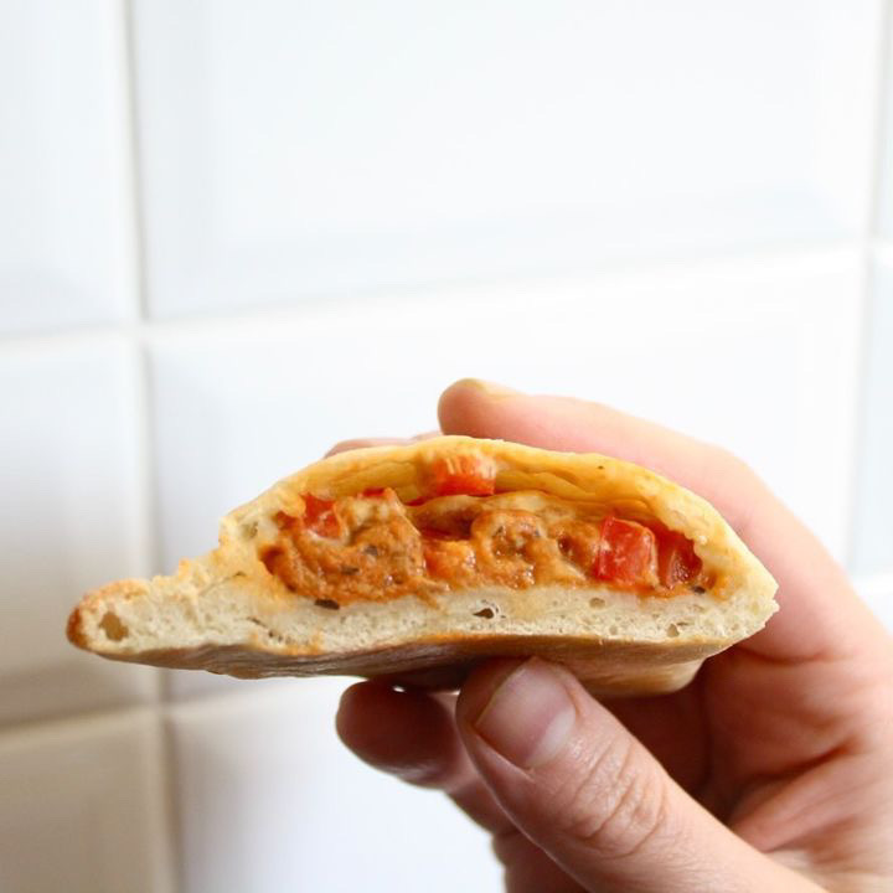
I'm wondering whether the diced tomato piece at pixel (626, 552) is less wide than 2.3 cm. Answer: yes
